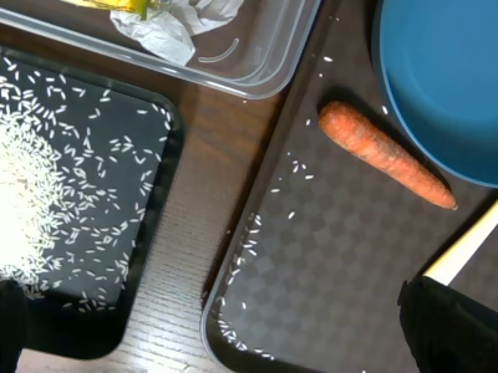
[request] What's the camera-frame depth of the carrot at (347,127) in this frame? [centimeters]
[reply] Approx. 27.2 cm.
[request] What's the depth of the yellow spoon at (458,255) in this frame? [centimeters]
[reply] Approx. 31.5 cm.
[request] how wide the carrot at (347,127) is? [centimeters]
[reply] Approx. 2.1 cm.
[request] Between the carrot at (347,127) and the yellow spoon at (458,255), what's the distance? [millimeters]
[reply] Approx. 147 mm.
